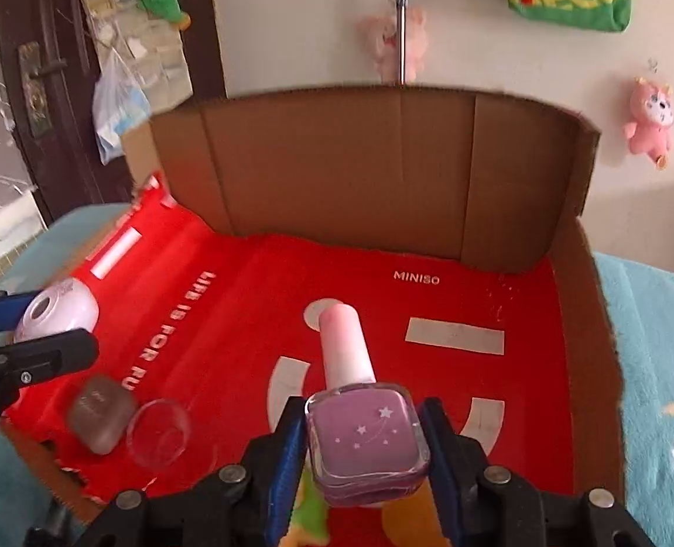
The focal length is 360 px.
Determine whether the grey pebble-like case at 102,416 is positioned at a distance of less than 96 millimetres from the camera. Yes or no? No
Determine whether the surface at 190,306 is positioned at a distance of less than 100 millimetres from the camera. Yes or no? No
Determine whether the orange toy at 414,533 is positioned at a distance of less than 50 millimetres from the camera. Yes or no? No
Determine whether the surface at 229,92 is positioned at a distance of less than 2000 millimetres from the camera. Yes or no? Yes
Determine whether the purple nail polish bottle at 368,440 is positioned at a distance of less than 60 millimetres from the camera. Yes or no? No
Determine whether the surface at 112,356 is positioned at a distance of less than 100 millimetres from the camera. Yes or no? No
